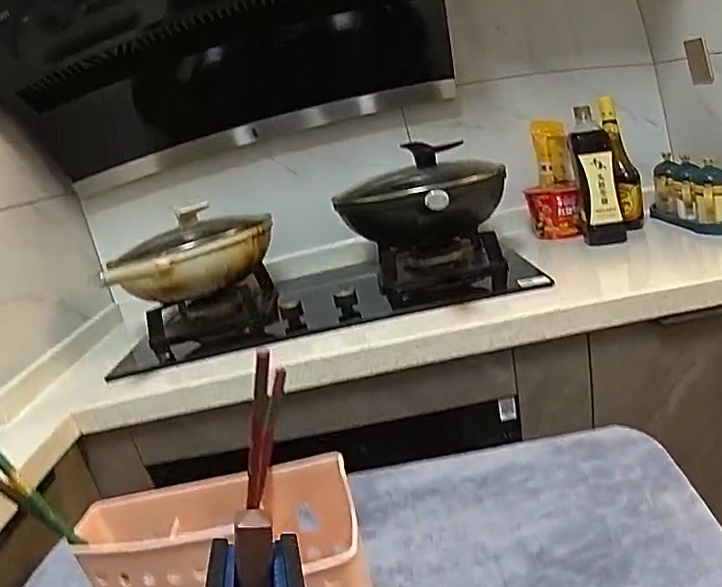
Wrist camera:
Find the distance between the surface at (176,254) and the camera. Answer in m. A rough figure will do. 0.95 meters.
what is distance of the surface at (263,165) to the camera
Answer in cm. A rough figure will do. 133 centimeters.
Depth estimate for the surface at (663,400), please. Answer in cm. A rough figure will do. 85 centimeters.
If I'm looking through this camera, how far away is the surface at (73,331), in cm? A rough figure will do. 116 centimeters.
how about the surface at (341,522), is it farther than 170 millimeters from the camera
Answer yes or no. Yes.
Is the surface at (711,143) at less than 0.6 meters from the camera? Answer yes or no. No.
